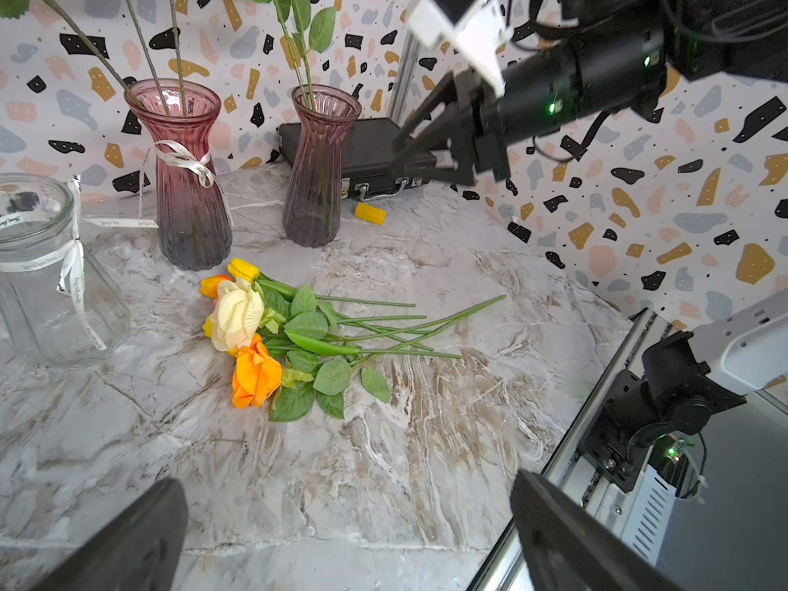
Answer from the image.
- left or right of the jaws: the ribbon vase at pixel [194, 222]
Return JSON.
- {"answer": "left"}
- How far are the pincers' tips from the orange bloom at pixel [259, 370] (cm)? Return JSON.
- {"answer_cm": 31.5}
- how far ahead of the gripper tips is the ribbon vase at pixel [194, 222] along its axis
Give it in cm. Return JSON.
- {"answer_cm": 37.4}
